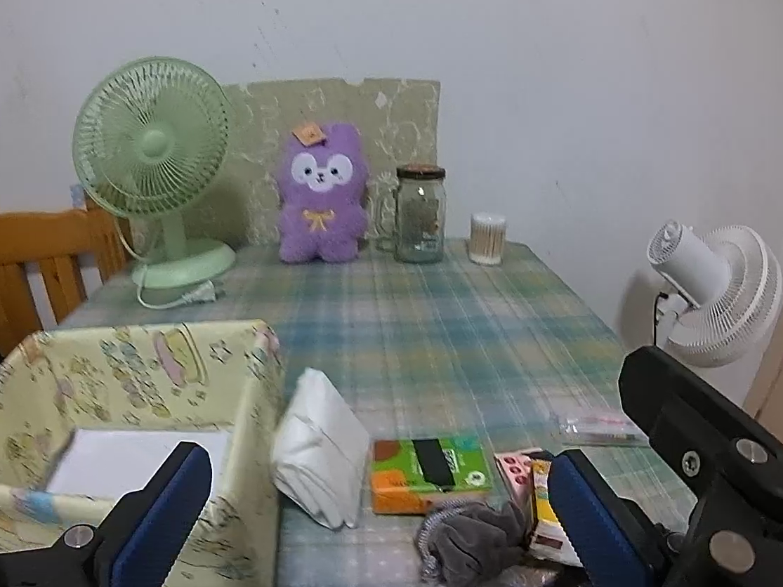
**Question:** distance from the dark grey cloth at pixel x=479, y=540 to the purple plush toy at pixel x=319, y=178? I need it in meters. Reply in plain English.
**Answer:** Somewhere around 0.543 meters.

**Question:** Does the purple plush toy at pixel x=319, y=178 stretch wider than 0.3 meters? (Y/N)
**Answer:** N

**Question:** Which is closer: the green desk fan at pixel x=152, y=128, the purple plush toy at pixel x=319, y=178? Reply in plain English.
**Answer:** Closer: the green desk fan

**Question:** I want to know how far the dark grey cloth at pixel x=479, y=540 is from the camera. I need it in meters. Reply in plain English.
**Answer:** Around 0.187 meters.

